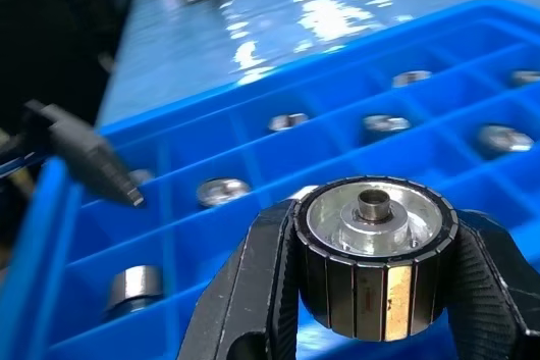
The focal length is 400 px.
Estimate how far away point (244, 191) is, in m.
0.240
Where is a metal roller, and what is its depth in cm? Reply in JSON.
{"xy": [377, 237], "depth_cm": 7.8}
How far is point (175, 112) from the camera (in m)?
0.277
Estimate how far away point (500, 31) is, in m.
0.304
